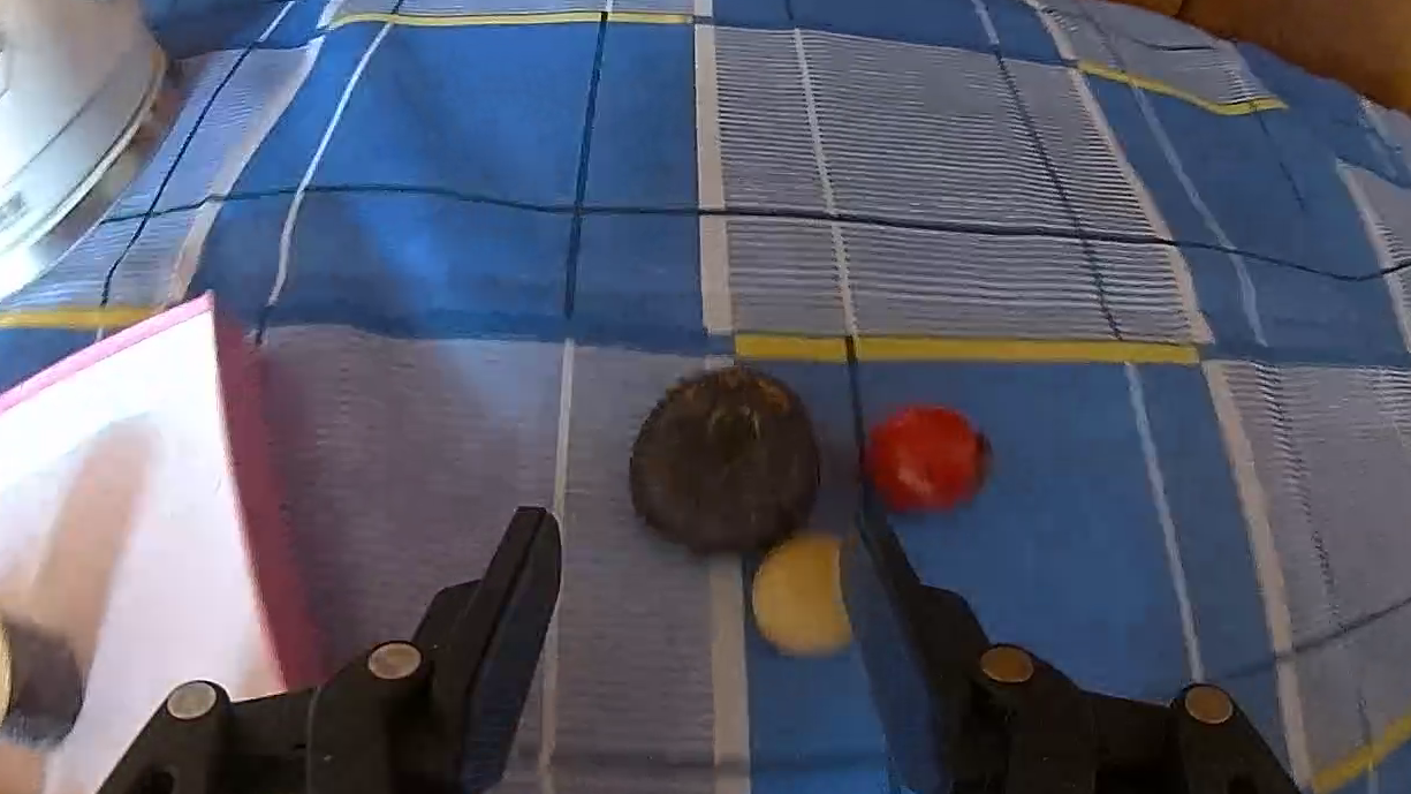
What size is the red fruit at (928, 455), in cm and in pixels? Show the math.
Physical size ~ 2.5 cm
Edge pixels: (928, 406), (928, 511)
Size in pixels = 511 - 406 = 105 px
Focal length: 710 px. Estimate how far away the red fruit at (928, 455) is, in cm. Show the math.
Distance from the camera = focal length * physical size / size in pixels = 710 * 2.5 / 105 = 16.9 cm
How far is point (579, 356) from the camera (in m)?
0.187
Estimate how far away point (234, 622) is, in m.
0.136
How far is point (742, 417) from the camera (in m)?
0.158
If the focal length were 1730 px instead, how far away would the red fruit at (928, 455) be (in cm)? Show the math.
Distance from the camera = focal length * physical size / size in pixels = 1730 * 2.5 / 105 = 41.2 cm
